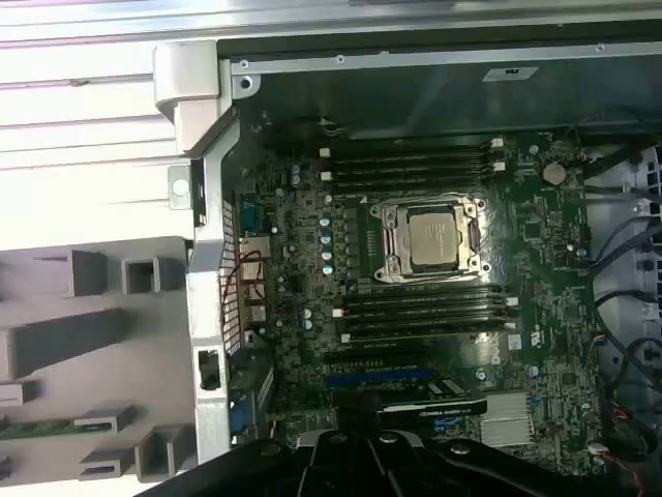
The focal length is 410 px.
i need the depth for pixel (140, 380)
36.1 centimetres
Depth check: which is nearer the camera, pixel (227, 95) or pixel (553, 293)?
pixel (227, 95)
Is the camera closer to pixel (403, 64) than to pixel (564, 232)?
yes
